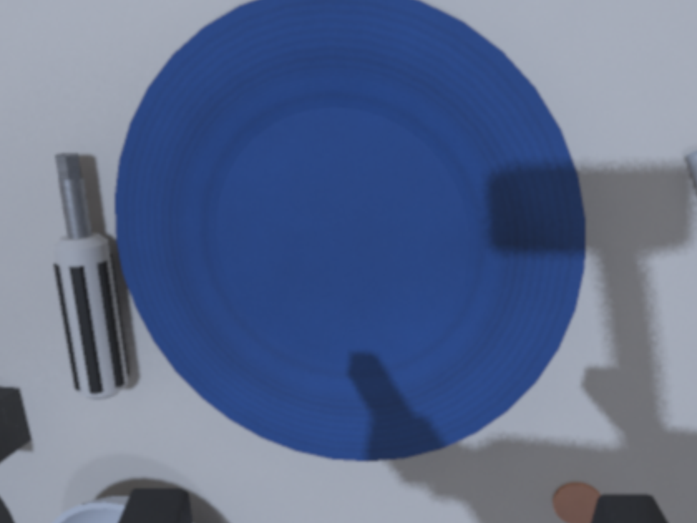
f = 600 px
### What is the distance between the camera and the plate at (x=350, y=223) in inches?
Roughly 9.0 inches from the viewpoint.

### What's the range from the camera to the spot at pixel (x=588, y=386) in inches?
Close to 8.9 inches.

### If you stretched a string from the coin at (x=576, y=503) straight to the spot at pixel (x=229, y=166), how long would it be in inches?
About 7.6 inches, straight-line.

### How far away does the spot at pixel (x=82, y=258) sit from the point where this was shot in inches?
Its depth is about 9.6 inches.

